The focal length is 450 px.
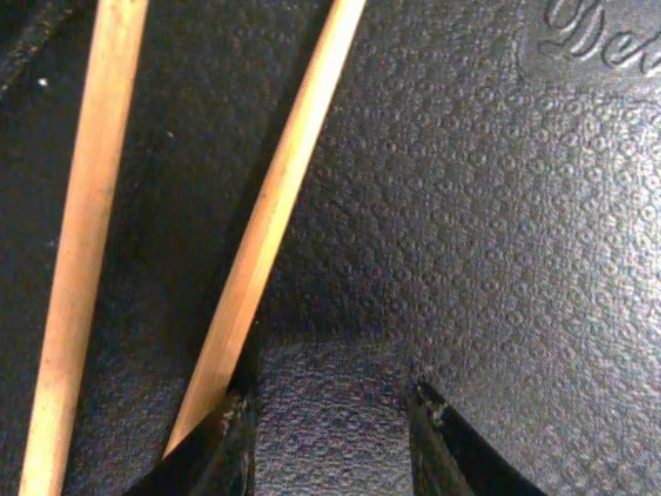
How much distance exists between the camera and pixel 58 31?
0.08 meters

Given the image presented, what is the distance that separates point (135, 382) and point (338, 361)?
0.139 ft

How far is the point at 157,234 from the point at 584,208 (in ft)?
0.29

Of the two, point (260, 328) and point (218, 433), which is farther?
point (260, 328)

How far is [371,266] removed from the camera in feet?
0.31

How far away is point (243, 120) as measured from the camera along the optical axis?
8.5 centimetres

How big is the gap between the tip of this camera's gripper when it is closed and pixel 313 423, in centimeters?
0.6

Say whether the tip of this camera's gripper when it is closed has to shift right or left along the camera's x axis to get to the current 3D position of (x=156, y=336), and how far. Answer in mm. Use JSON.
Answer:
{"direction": "left", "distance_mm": 36}

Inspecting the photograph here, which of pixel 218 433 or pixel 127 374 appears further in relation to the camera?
pixel 127 374

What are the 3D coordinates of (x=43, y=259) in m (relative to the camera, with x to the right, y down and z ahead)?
(-0.058, 0.002, 0.091)

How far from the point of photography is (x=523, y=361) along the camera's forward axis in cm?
9.6

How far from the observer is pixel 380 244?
95 mm

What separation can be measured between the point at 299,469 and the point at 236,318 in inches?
1.41

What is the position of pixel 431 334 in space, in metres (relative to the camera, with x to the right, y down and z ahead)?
(0.022, 0.018, 0.095)

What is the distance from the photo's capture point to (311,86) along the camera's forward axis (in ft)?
0.28

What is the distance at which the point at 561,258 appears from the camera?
0.09 meters

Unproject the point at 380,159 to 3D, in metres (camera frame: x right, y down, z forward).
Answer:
(0.010, -0.018, 0.092)

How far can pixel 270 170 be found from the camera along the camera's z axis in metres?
0.09

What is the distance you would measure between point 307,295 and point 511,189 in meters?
0.05

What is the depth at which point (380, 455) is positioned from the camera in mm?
97

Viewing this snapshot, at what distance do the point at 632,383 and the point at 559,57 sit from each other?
0.235 ft

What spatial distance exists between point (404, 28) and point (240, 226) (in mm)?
50

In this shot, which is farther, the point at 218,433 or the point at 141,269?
the point at 141,269

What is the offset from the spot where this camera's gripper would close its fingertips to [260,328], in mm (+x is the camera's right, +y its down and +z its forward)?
(-16, -17, 1)
